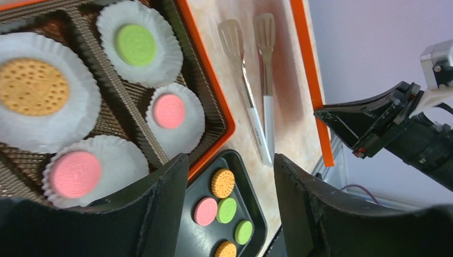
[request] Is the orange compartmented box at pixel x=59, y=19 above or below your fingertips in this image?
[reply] above
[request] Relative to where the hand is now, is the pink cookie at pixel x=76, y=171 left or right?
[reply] left
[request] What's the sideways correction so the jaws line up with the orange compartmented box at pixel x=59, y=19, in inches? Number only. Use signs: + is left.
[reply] +5.6
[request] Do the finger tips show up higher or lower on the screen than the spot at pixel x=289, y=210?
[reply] higher
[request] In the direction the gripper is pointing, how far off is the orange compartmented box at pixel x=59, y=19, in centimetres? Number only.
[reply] 11.1
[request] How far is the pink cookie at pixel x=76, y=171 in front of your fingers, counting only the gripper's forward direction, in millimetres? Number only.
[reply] 28
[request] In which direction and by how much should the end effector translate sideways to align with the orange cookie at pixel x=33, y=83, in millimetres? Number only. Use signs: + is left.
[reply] +165
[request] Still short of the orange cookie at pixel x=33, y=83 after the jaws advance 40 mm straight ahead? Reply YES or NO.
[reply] YES
